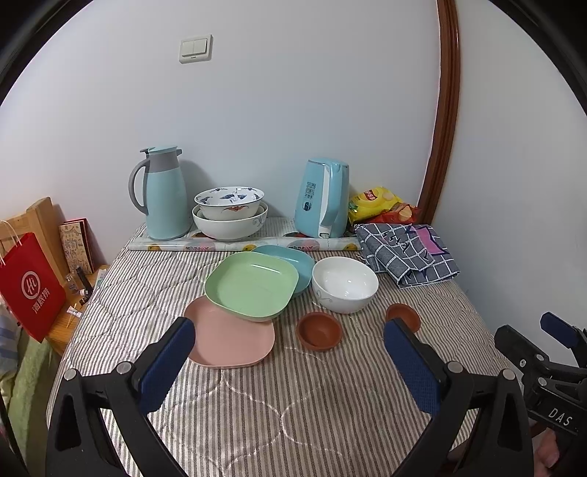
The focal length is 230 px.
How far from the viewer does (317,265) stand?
42.1cm

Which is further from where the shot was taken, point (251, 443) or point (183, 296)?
point (183, 296)

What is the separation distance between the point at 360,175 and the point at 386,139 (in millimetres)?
154

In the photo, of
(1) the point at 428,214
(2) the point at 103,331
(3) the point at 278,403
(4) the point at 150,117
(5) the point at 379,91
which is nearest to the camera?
(3) the point at 278,403

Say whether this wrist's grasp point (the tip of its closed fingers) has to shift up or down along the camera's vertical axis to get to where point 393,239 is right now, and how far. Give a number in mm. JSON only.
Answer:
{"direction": "up", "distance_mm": 74}

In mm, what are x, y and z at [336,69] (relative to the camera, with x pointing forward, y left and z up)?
(474, -134, 535)

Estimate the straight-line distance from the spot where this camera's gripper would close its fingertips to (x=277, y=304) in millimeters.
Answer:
222

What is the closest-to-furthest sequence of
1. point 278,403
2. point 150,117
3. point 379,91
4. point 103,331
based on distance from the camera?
point 278,403 → point 103,331 → point 150,117 → point 379,91

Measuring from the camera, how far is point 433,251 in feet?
1.718

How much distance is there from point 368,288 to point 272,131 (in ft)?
1.583

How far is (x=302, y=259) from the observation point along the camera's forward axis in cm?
49.1

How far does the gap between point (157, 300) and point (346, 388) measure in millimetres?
368

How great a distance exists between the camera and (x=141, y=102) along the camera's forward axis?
0.434 metres

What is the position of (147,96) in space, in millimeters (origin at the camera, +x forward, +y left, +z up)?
(430, 410, 457)

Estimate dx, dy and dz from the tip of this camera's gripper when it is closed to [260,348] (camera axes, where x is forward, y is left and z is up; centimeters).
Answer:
(18.5, 4.4, -10.5)

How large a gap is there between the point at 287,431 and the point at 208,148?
667 millimetres

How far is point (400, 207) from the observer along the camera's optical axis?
1.944 feet

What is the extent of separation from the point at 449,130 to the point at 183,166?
0.878 meters

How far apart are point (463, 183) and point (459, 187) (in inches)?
0.99

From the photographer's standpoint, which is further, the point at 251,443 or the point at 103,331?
the point at 103,331

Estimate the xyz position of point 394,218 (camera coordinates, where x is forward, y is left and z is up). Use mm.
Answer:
(589, -296, 103)

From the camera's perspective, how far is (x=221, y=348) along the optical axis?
0.312 metres

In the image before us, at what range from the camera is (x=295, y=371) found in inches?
11.73

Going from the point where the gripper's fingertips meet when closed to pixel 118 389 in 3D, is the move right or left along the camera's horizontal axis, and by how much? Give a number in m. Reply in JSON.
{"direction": "left", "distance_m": 0.059}

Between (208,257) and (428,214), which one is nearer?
(208,257)

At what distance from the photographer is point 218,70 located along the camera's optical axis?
43.7cm

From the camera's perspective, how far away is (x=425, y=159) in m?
0.658
